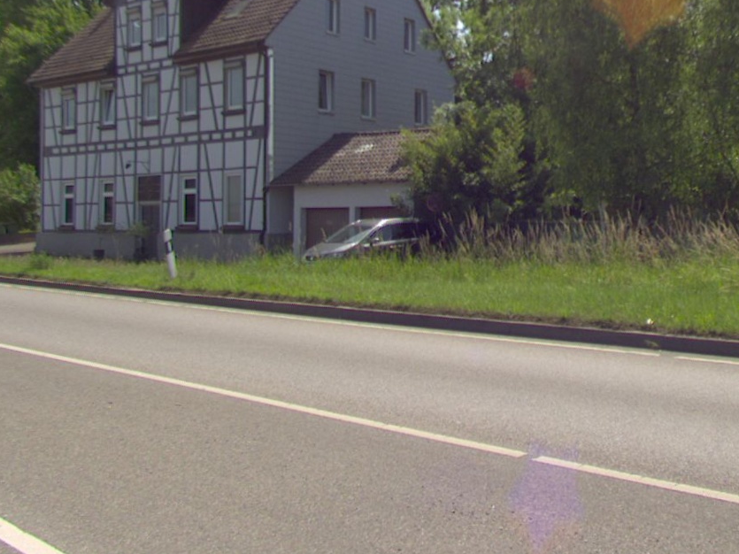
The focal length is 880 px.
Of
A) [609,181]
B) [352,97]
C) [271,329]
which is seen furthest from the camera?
[352,97]

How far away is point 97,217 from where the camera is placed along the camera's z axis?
41.1 metres

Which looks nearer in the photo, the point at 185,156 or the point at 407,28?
the point at 185,156

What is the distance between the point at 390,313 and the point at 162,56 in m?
29.0

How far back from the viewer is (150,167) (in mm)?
38425

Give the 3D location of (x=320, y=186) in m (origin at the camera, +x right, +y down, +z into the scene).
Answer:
(-1.64, -3.11, 31.40)

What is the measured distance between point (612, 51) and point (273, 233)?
1730cm

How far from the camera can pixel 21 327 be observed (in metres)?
12.7

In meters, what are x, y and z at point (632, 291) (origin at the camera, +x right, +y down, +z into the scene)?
(3.39, 0.19, 11.14)

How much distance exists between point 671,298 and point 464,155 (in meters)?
17.9

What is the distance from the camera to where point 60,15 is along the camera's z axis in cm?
6912

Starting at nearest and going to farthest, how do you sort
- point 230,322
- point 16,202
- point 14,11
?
point 230,322, point 16,202, point 14,11

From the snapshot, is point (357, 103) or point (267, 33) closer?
point (267, 33)

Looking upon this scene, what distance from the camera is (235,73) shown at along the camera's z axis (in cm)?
3547

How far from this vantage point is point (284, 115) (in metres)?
33.7

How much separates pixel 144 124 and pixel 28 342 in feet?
95.0

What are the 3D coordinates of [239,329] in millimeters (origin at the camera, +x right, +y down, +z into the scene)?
(-1627, 642, 11737)

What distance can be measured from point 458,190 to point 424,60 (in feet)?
46.7

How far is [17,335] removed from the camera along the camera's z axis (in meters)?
11.7

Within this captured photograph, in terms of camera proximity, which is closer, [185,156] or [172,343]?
[172,343]

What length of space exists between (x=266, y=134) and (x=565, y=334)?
2511 centimetres

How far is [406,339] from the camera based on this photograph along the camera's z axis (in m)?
10.4

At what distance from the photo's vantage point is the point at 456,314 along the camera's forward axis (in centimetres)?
1106
